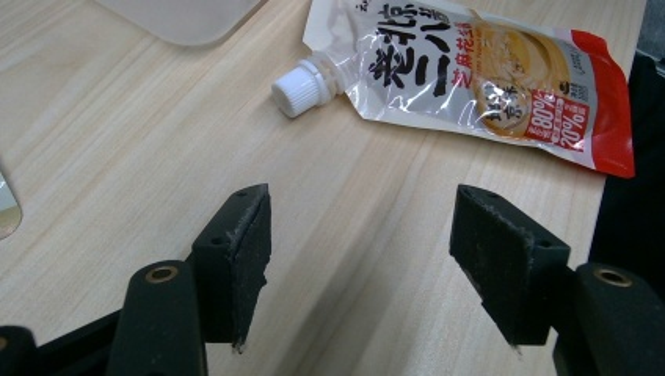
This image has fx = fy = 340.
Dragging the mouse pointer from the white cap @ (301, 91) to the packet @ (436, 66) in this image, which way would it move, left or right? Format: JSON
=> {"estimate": "right"}
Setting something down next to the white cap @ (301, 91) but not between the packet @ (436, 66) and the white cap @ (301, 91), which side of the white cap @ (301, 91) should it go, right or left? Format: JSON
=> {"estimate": "left"}
